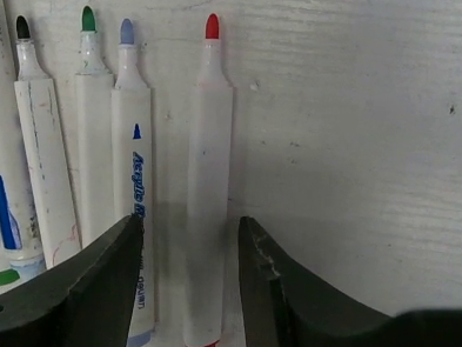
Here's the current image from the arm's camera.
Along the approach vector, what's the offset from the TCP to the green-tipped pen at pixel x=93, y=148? 20mm more.
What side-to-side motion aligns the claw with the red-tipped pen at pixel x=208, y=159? It's 6mm right.
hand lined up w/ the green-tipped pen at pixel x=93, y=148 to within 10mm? no
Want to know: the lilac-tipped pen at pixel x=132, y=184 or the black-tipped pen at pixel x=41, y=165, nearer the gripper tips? The nearer one: the lilac-tipped pen.
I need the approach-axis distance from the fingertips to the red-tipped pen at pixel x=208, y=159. The red-tipped pen at pixel x=208, y=159: 13mm.
